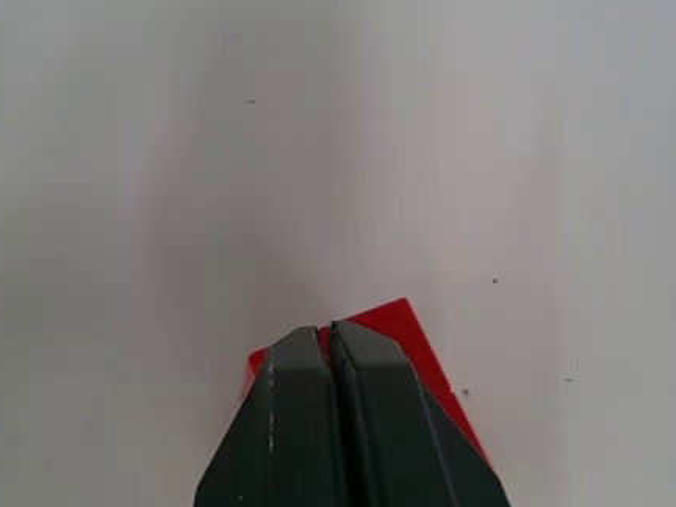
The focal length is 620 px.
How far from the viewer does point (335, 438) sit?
0.064m

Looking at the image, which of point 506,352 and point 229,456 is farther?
point 506,352

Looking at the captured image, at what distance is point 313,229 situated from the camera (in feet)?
0.523

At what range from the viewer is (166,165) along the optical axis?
0.163 metres

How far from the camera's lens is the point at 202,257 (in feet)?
0.497

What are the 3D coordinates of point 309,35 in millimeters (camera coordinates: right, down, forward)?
(-9, -65, 189)

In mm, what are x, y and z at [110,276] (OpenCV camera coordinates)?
(-55, 5, 146)

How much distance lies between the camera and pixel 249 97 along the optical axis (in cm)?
17.6

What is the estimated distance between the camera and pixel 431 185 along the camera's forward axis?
0.172 metres

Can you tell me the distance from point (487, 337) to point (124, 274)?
0.293 feet

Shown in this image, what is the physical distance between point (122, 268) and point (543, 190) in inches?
4.54

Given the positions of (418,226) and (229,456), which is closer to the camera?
(229,456)

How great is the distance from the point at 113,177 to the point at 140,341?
4.7cm

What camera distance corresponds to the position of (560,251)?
167mm

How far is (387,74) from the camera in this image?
7.40 inches

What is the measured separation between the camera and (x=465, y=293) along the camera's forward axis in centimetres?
15.6

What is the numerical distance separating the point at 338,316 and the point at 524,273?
51 millimetres

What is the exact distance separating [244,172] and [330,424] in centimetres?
11.0

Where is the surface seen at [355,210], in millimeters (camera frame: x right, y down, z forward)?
(4, -11, 164)

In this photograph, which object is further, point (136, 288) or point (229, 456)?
point (136, 288)

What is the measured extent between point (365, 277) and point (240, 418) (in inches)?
3.48
